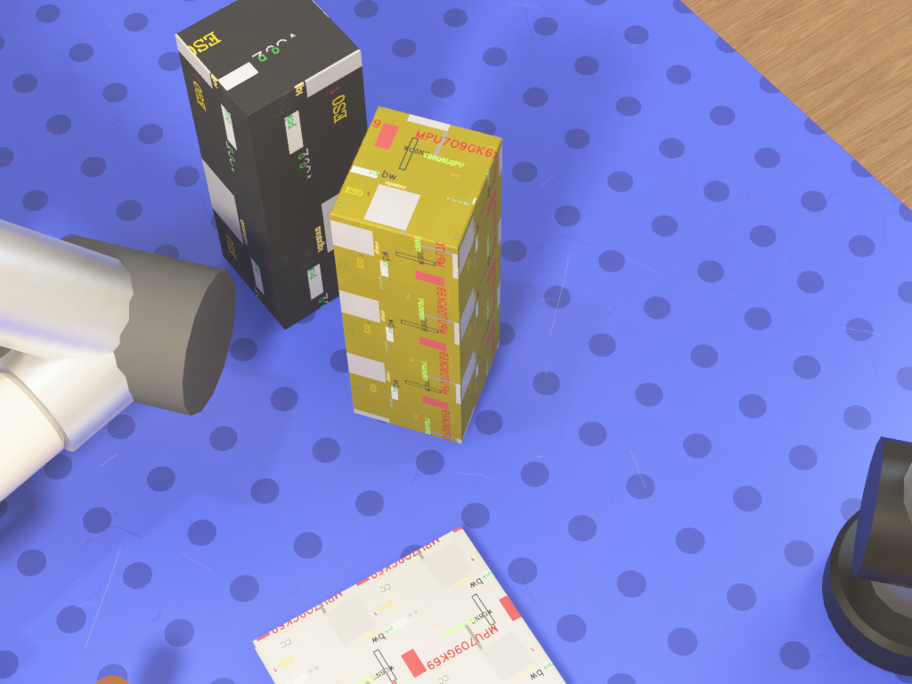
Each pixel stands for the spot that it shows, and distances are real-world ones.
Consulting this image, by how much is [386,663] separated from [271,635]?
68mm

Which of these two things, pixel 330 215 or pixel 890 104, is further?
pixel 890 104

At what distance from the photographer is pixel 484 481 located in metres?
1.088

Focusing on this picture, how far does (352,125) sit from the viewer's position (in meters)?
1.028

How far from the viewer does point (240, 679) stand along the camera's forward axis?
1.026 m

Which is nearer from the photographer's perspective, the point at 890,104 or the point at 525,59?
the point at 525,59

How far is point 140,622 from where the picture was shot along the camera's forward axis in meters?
1.045

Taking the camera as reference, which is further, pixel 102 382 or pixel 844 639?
pixel 844 639

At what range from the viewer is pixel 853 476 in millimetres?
1087

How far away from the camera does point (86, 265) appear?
94.4cm

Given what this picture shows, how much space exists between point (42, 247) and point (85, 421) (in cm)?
9.7

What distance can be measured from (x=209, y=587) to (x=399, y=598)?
111mm

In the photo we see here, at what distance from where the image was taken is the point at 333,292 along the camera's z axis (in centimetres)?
114.8

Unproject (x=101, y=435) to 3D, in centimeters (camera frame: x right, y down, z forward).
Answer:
(-21.4, 5.7, 110.7)

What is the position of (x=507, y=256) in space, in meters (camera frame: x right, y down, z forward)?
(0.033, -0.055, 1.171)

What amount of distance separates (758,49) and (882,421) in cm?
137.8

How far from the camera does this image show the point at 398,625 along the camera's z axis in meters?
1.029

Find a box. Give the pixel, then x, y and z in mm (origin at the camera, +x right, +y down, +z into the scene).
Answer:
(419, 271), at (-19, -37, 951)
